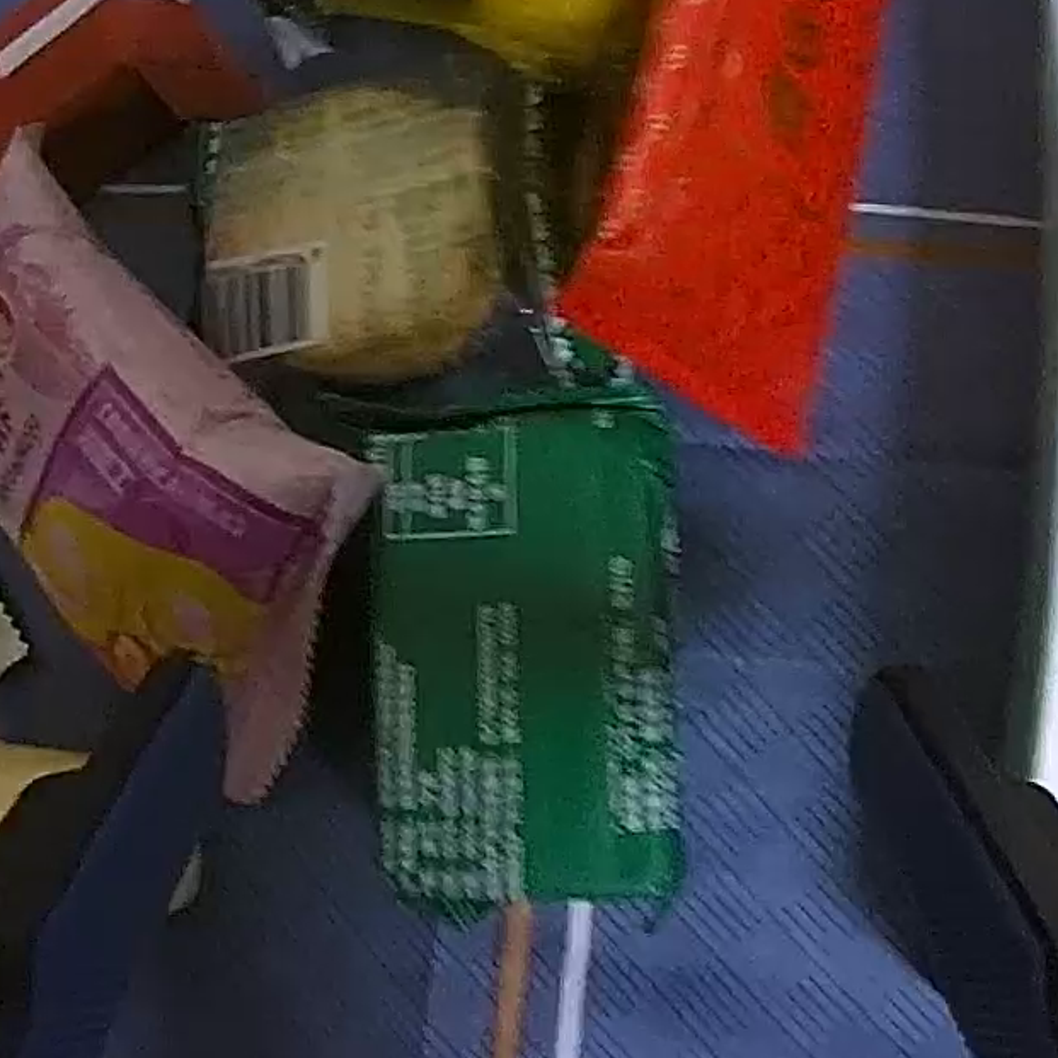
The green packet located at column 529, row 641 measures 41 mm across.
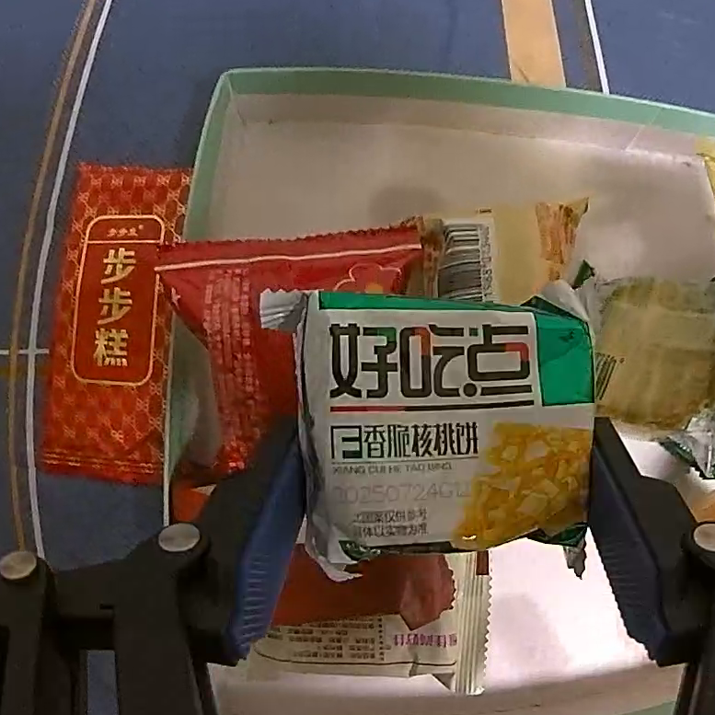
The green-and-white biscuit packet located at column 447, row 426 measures 58 mm across.
